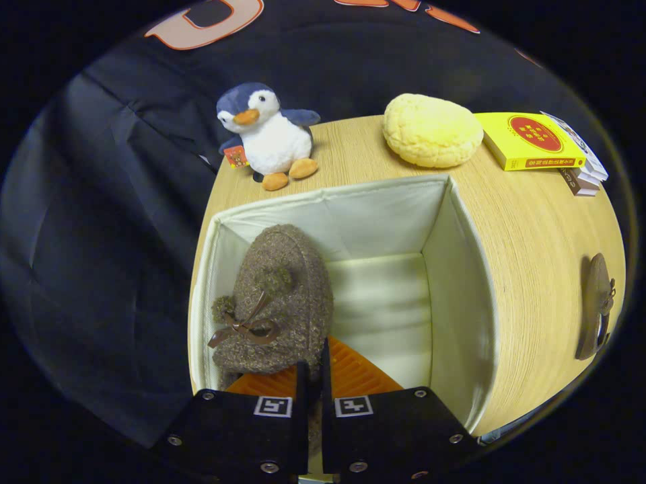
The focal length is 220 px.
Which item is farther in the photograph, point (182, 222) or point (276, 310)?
point (182, 222)

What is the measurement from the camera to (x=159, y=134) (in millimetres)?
473

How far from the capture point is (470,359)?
10.4 centimetres

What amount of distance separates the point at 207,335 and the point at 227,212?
10.9cm

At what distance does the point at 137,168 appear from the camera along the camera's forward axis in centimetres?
45.8

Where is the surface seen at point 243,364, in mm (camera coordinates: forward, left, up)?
(92, 41, -72)

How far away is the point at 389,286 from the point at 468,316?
0.132m

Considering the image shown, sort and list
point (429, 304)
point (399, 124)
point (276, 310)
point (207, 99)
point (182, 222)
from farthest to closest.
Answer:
1. point (182, 222)
2. point (207, 99)
3. point (399, 124)
4. point (429, 304)
5. point (276, 310)

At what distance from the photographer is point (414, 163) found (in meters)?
0.308

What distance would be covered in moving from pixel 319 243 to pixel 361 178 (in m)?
0.195

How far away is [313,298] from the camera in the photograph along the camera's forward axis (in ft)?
0.422

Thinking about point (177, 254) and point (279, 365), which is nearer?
point (279, 365)

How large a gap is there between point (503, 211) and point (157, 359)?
92.1cm

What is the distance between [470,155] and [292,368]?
15.35 inches

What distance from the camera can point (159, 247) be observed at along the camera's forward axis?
1.970 feet

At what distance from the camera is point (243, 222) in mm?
173

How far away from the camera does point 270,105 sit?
10.30 inches

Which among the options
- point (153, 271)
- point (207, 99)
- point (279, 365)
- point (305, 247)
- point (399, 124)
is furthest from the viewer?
point (153, 271)

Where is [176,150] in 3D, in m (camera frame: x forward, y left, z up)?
(0.554, 0.478, 0.354)

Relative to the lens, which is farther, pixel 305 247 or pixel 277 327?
pixel 305 247

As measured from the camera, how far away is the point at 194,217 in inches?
28.10

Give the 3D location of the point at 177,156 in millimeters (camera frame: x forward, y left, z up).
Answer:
(566, 478, 332)

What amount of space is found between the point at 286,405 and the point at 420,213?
172 mm
